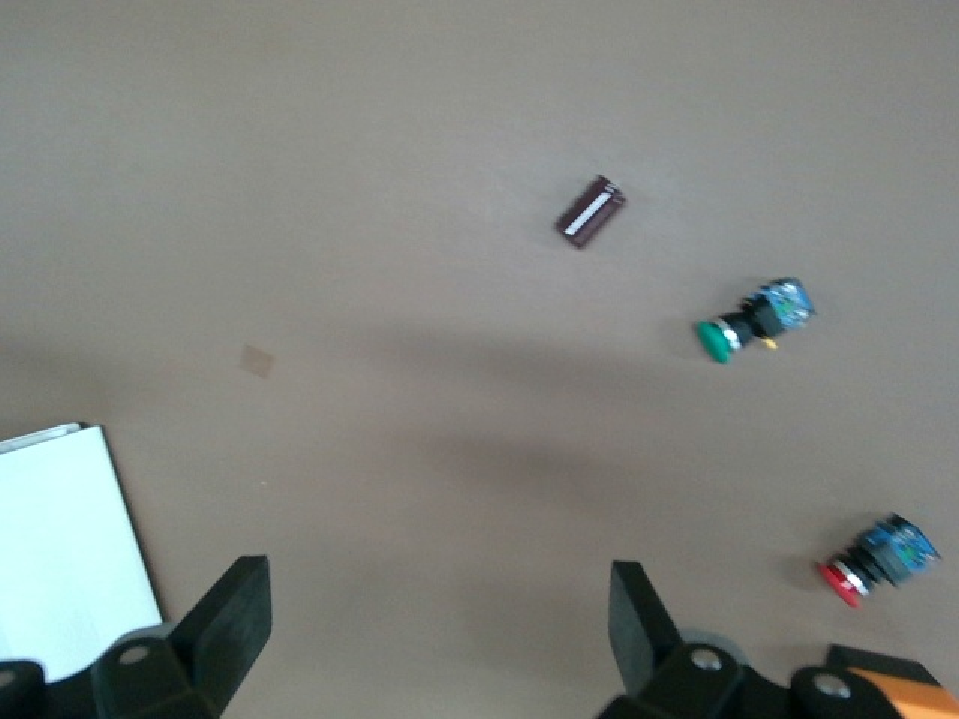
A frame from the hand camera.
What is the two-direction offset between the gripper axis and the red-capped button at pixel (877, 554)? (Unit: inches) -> 12.8 to the right, 5.0 down
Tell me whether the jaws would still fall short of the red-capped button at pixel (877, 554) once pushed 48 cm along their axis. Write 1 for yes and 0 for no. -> 0
